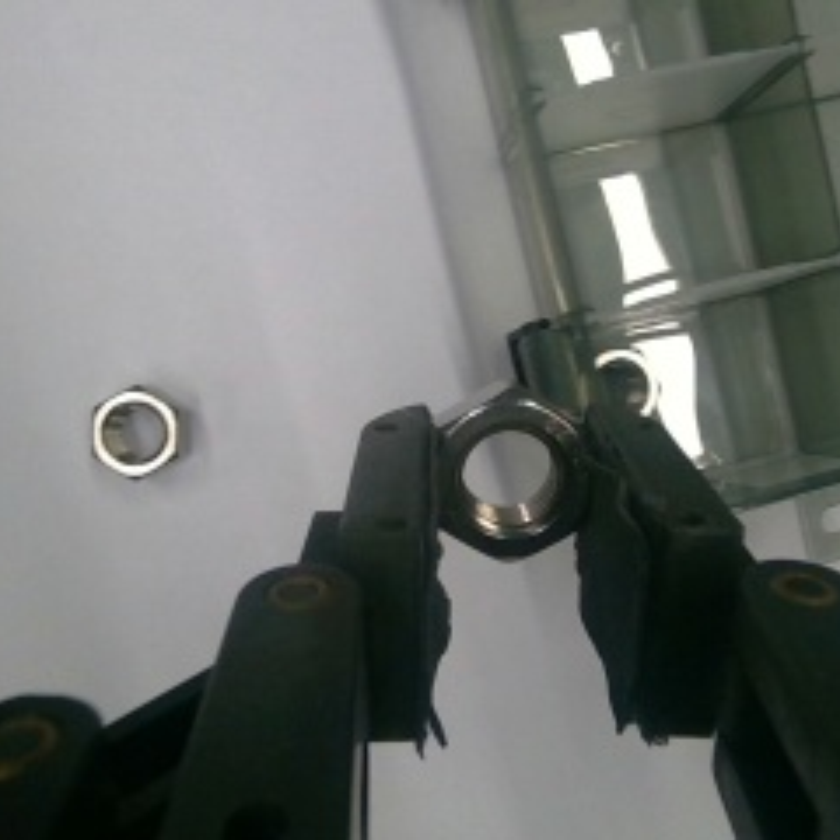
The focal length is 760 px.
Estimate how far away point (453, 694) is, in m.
0.204
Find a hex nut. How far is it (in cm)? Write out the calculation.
Pixel: (117, 453)
Endpoints: (94, 453), (175, 412)
Apparent size = √((175 − 94)² + (453 − 412)²) = 91 px
Real size ≈ 2.1 cm
Distance from the camera = focal length × real size / apparent size = 760 × 2.1 / 91 = 17.5 cm
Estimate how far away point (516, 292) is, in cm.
20.3
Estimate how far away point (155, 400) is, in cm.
18.4
